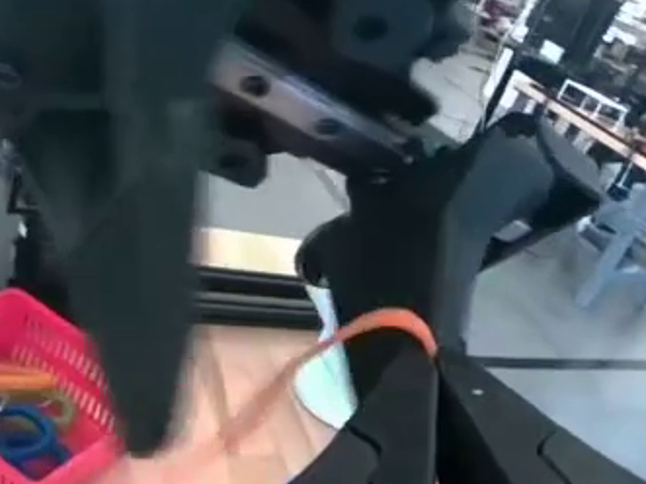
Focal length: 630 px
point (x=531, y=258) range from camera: 3633 mm
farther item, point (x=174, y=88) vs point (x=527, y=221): point (x=527, y=221)
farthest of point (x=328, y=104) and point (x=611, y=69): point (x=611, y=69)
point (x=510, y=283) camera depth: 3147 mm
